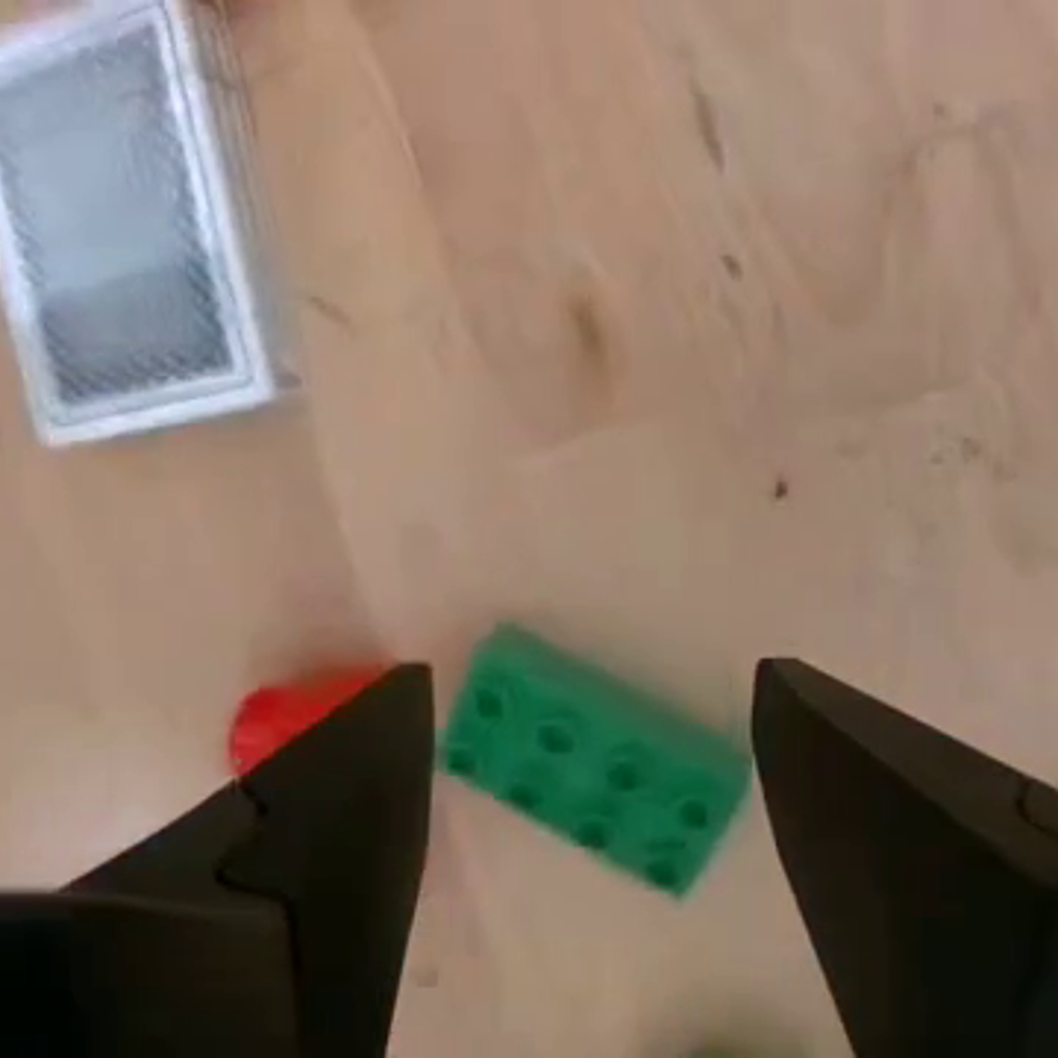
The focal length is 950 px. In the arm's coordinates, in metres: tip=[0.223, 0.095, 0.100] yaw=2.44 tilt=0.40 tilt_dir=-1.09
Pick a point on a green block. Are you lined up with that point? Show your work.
Green block: at (601, 771)
Spot straight below the gripper: (722, 527)
Offset right in the image ≈ -0.020 m
Offset up in the image ≈ -0.052 m
Image right, in the arm's axes = (cos(yaw), sin(yaw)) = (cos(2.44), sin(2.44)) = (-0.764, 0.645)
Image up, in the arm's axes = (-sin(yaw), cos(yaw)) = (-0.645, -0.764)
Move = offset right × image right + offset up × image up = -0.020 × (-0.764, 0.645) + (-0.052) × (-0.645, -0.764) = (0.049, 0.027) m
Target = tip + move = (0.223, 0.095) + (0.049, 0.027) = (0.272, 0.122) m
Length of the move = √(0.049² + 0.027²) = 0.056 m
Lined up (within 0.02 m)? 0.056 ≥ 0.02, so no
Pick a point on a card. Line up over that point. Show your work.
Card: at (113, 251)
Spot straight below the gripper: (722, 527)
Offset right in the image ≈ -0.133 m
Offset up in the image ≈ 0.058 m
Image right, in the arm's axes = (cos(yaw), sin(yaw)) = (cos(2.44), sin(2.44)) = (-0.764, 0.645)
Image up, in the arm's axes = (-sin(yaw), cos(yaw)) = (-0.645, -0.764)
Move = offset right × image right + offset up × image up = -0.133 × (-0.764, 0.645) + 0.058 × (-0.645, -0.764) = (0.064, -0.130) m
Target = tip + move = (0.223, 0.095) + (0.064, -0.130) = (0.287, -0.035) m
Length of the move = √(0.064² + (-0.130)²) = 0.145 m
Lined up already (within 0.02 m)? 0.145 ≥ 0.02, so no
